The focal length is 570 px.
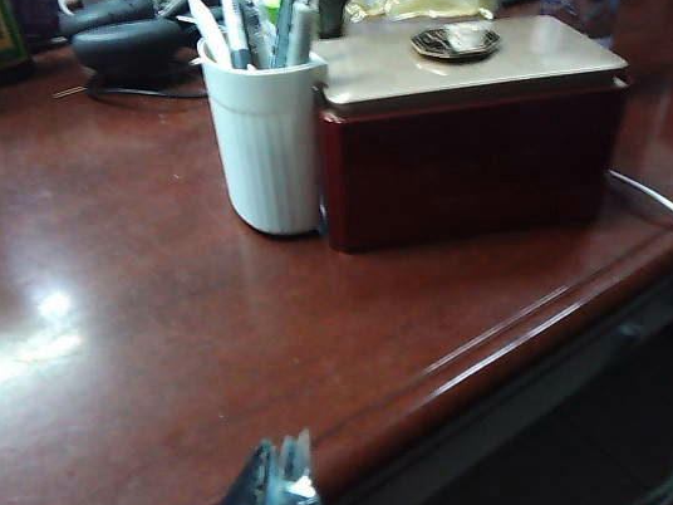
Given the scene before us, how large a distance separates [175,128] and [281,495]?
410 mm

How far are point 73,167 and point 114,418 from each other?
0.24 metres

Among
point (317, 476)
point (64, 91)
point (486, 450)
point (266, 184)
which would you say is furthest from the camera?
point (64, 91)

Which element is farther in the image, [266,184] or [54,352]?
[266,184]

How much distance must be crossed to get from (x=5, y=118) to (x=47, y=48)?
0.631 feet

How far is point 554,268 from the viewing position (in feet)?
0.98

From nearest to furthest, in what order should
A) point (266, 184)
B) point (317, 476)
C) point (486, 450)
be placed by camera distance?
point (317, 476) < point (486, 450) < point (266, 184)

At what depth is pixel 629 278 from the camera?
0.29m

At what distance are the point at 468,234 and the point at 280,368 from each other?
13.4cm

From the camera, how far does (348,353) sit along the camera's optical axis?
0.26m

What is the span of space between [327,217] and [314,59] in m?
0.08

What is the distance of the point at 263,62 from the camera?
0.989 ft

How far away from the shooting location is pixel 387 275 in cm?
29.9

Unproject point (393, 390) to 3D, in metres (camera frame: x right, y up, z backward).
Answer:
(0.024, -0.058, -0.242)

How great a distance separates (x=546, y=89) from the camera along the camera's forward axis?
27.8 cm

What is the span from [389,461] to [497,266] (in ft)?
0.40

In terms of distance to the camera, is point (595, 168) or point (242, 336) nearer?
point (242, 336)

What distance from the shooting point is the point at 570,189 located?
1.025 ft

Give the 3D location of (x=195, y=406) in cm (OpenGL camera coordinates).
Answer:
(-5.9, -6.4, -24.1)

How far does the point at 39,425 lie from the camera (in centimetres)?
23.9

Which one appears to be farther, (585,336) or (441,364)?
(585,336)

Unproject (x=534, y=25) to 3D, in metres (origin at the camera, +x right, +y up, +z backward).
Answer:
(0.114, 0.131, -0.329)

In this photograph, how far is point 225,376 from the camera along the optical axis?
25.2 centimetres
